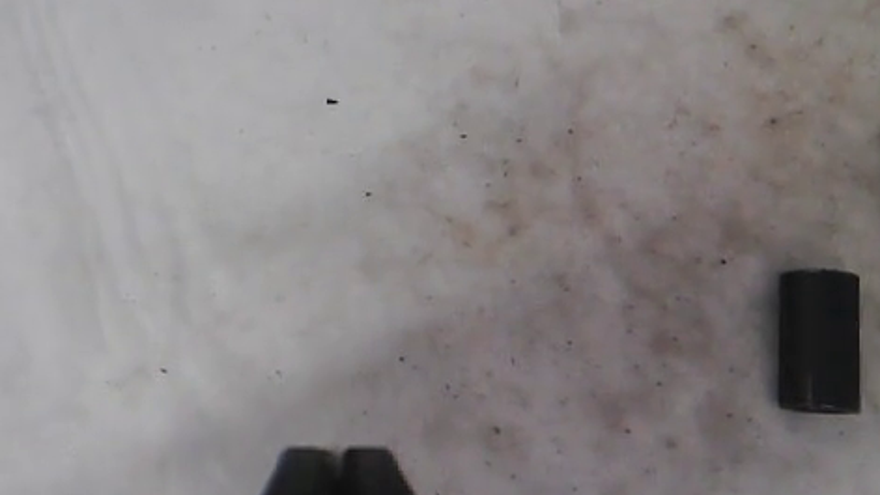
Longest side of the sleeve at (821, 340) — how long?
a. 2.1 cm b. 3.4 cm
b
